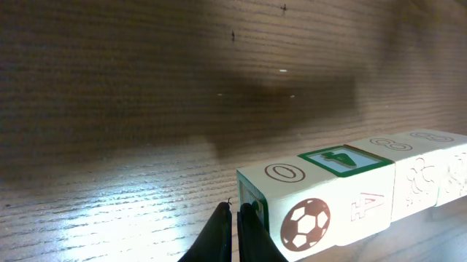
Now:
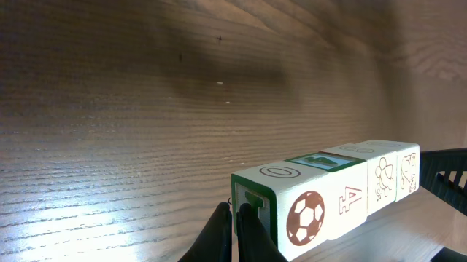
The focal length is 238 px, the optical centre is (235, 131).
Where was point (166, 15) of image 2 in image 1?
out of view
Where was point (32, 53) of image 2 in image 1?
[33, 42]
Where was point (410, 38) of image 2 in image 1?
out of view
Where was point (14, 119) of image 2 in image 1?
[18, 137]
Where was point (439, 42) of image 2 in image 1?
out of view
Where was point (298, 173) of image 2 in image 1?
on the gripper
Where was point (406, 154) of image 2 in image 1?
moved
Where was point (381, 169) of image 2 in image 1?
moved
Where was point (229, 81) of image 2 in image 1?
[294, 67]
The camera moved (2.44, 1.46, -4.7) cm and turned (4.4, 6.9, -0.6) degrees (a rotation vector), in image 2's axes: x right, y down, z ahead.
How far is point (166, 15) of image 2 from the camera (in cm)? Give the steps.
Same point in image 1: out of view, so can't triangulate
Depth by eye ≈ 16.6 cm
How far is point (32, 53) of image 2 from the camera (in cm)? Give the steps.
Same point in image 1: (33, 42)
Lens distortion: small
With the camera's turn undone = (33, 42) rotated by (-4.4, -6.9, 0.6) degrees = (-14, 51)
Parallax in x = -14 − 32 = -46 px
Pixels from centre = -14 − 235 = -249 px
Depth = (focal length × move right − pixels from centre × move ahead) / parallax = (238 × 2.44 − (-249) × (-4.7)) / (-46) = (580.72 − 1170.3) / (-46) = -589.58 / (-46) = 12.8 cm
